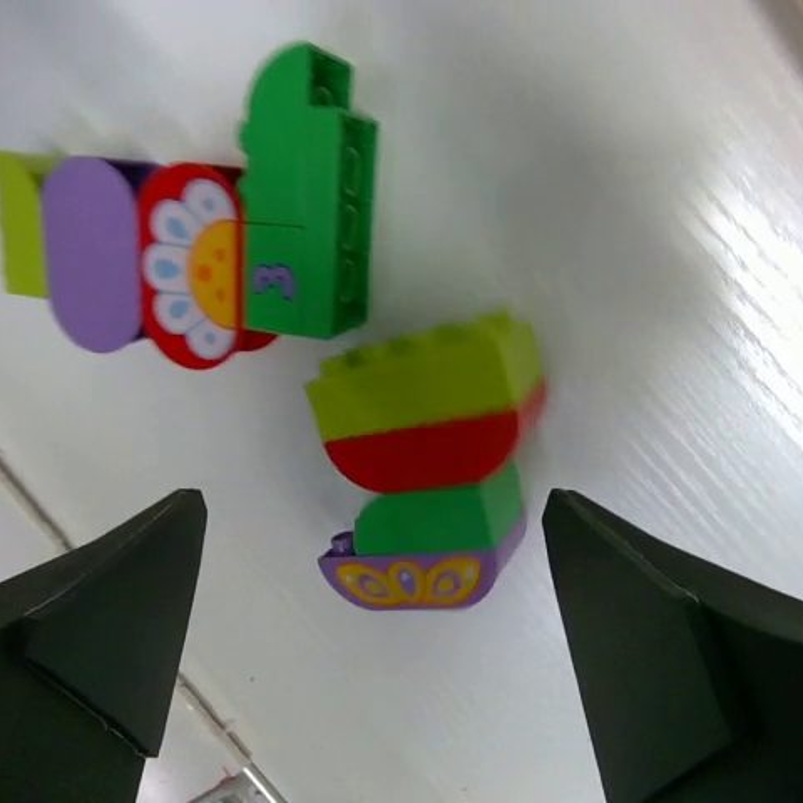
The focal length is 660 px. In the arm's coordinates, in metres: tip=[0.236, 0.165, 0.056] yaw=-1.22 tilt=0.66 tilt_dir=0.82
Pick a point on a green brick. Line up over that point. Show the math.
Green brick: pixel (464, 517)
Spot straight below the gripper: (420, 450)
Error right in the picture ≈ 0.013 m
Error up in the picture ≈ -0.017 m
Picture right, in the arm's axes = (cos(yaw), sin(yaw)) = (cos(-1.22), sin(-1.22)) = (0.344, -0.939)
Picture up, in the arm's axes = (-sin(yaw), cos(yaw)) = (0.939, 0.344)
Move = error right * picture right + error up * picture up = 0.013 * (0.344, -0.939) + (-0.017) * (0.939, 0.344) = (-0.011, -0.018) m
Target = tip + move = (0.236, 0.165) + (-0.011, -0.018) = (0.225, 0.147) m
Distance to move = sqrt((-0.011)^2 + (-0.018)^2) = 0.021 m
Lined up already (within 0.02 m)? 0.021 >= 0.02, so no
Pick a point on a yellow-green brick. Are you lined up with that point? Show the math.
Yellow-green brick: pixel (452, 372)
Spot straight below the gripper: (420, 450)
Error right in the picture ≈ 0.009 m
Error up in the picture ≈ 0.023 m
Picture right, in the arm's axes = (cos(yaw), sin(yaw)) = (cos(-1.22), sin(-1.22)) = (0.344, -0.939)
Picture up, in the arm's axes = (-sin(yaw), cos(yaw)) = (0.939, 0.344)
Move = error right * picture right + error up * picture up = 0.009 * (0.344, -0.939) + 0.023 * (0.939, 0.344) = (0.025, -0.001) m
Target = tip + move = (0.236, 0.165) + (0.025, -0.001) = (0.261, 0.164) m
Distance to move = sqrt(0.025^2 + (-0.001)^2) = 0.025 m
Lined up (within 0.02 m)? 0.025 >= 0.02, so no
